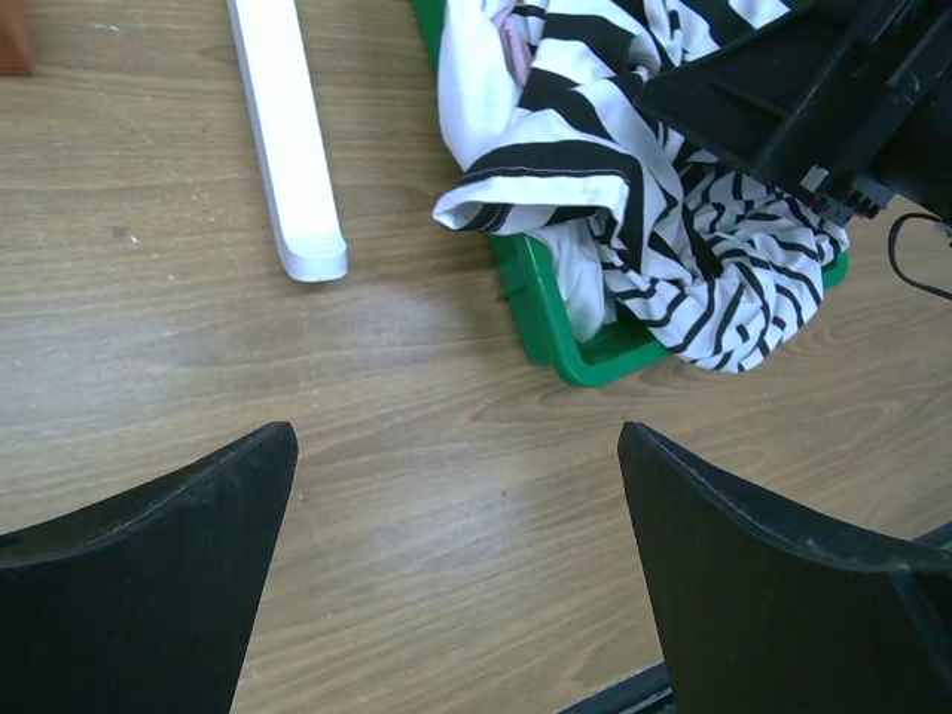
Is the fine-striped cloth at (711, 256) less than 0.6 m from the gripper's fingertips?
=> Yes
